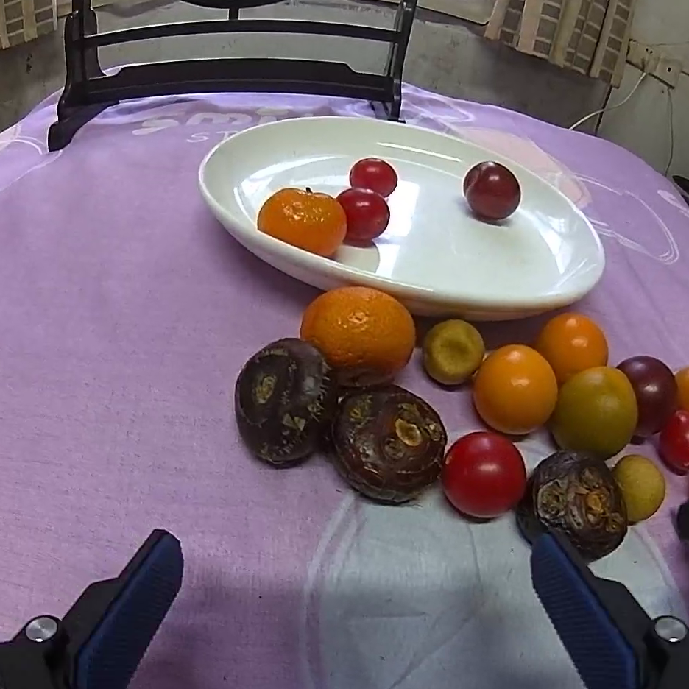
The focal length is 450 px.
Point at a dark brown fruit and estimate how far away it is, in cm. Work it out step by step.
Location: (389, 440)
Edges: (374, 501), (400, 387)
Size in the image = sqrt((400 - 374)^2 + (501 - 387)^2) = 117 px
Real size ≈ 4.1 cm
Depth = focal length * real size / size in the image = 450 * 4.1 / 117 = 15.8 cm
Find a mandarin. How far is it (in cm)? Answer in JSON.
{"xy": [302, 221], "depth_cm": 19.3}
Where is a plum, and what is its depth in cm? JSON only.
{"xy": [492, 191], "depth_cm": 26.4}
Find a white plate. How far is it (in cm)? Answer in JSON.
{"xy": [510, 280], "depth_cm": 24.2}
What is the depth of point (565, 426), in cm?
17.0
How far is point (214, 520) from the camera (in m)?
0.14
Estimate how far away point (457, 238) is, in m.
0.26
